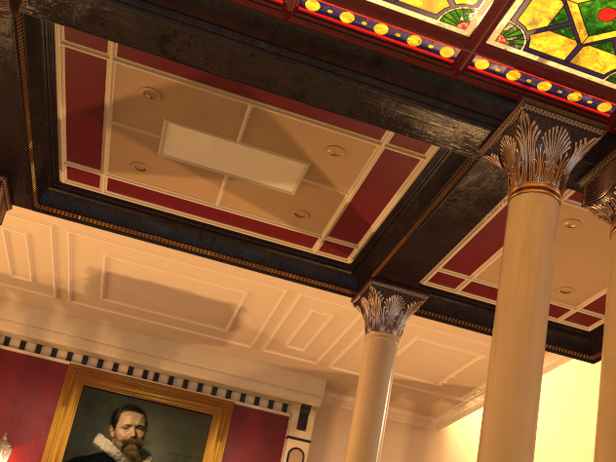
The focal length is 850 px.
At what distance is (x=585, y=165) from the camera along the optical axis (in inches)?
255

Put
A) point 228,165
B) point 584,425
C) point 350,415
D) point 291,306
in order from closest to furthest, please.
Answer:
point 228,165, point 291,306, point 350,415, point 584,425

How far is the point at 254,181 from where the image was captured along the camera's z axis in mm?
8121

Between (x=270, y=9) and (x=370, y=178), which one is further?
(x=370, y=178)

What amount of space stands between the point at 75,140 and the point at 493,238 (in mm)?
4016

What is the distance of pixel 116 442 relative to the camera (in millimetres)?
12261

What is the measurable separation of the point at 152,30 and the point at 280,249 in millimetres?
3487

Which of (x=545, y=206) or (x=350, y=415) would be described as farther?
(x=350, y=415)

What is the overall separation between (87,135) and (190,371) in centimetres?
552

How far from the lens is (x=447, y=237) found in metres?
7.76

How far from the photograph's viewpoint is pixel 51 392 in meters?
12.4

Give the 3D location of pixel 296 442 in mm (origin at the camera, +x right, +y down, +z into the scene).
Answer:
(-135, 3270, 12848)

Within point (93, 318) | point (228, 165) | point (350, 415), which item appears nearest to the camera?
point (228, 165)

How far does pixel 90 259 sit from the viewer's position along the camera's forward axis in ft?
35.0

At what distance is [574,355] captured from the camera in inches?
380

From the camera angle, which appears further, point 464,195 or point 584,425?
point 584,425

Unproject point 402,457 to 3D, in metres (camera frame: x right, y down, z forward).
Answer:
(1.60, 3.70, 13.53)

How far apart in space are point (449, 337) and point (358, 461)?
10.6 feet

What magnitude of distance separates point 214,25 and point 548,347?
5629 mm

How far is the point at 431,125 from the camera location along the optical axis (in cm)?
639

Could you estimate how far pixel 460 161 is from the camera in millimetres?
6952

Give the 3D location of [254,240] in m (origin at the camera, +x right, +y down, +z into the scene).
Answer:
(-0.56, 0.11, 9.08)

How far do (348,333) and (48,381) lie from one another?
4.59 m
